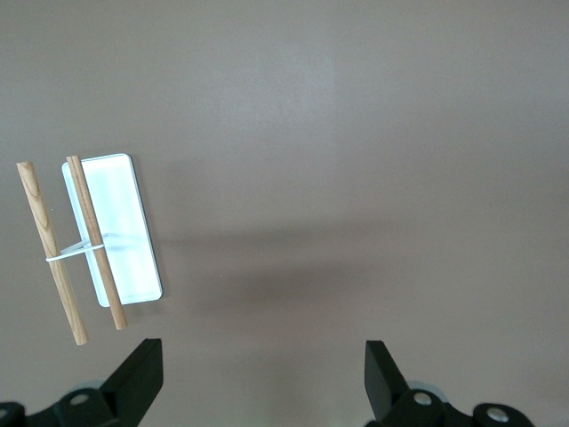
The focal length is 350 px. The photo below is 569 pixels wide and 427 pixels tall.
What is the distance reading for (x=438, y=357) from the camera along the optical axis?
592mm

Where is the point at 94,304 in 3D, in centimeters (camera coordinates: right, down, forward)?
(-32.3, 14.7, 57.4)

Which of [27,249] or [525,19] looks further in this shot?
[27,249]

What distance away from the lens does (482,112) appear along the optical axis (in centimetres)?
50.4

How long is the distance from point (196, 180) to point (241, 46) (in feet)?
0.667

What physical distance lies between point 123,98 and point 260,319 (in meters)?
0.406

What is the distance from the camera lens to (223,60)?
1.608 ft

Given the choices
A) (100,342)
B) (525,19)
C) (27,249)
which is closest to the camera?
(525,19)

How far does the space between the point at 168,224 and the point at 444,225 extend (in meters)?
0.436

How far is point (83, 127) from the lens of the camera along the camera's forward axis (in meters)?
0.511

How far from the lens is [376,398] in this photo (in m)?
0.128

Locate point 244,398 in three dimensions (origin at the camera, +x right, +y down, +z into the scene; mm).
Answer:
(-76, 323, 612)

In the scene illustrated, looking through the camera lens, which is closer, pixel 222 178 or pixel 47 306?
pixel 222 178

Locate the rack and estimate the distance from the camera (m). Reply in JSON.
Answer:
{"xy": [110, 232], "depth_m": 0.541}

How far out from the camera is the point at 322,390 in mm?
608

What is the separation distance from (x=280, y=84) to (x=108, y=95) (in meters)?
0.252

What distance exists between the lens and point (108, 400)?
110mm

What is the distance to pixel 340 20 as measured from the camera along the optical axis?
0.478 m
